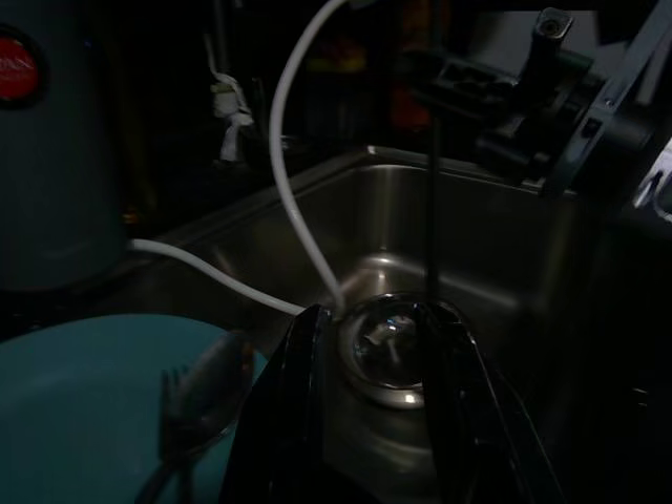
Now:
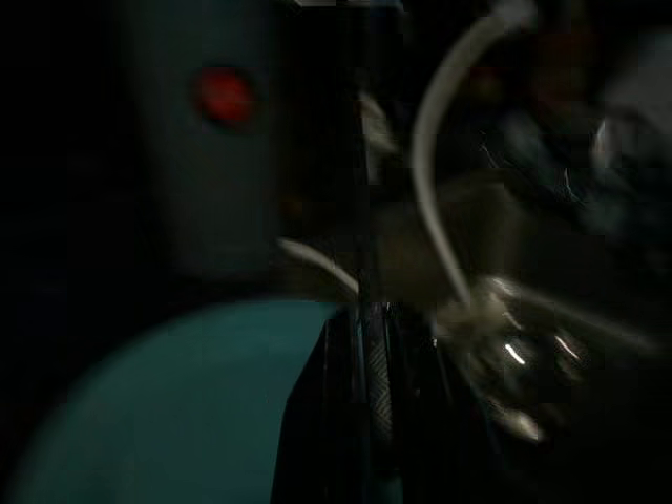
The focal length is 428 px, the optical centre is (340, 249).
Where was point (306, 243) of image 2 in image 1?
[152, 237]
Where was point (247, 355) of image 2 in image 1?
[55, 385]
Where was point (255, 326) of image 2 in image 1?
[66, 347]
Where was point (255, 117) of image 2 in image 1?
[44, 93]
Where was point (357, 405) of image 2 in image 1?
on the gripper
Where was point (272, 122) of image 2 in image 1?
[71, 99]
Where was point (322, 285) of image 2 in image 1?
[175, 282]
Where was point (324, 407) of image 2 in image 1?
on the gripper
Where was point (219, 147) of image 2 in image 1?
out of view
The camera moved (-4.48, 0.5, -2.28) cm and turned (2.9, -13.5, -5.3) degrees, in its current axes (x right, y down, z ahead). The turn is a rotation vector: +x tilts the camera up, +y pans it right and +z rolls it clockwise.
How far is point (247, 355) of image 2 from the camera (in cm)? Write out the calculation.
Match in image 1: (55, 385)
Lens distortion: small
Without the rotation = (55, 385) rotated by (-2.9, 13.5, 5.3) degrees = (169, 372)
Disparity in x = 169 - 247 = -78 px
Pixels from centre = 169 - 340 = -171 px
Depth = (focal length * move right - pixels from centre * move ahead) / disparity = (428 * (-4.48) - (-171) * (-2.28)) / (-78) = (-1917.44 - 389.88) / (-78) = -2307.32 / (-78) = 29.6 cm
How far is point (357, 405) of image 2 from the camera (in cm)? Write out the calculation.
Match in image 1: it moves with the camera, so can't triangulate
Depth ~ 7.5 cm
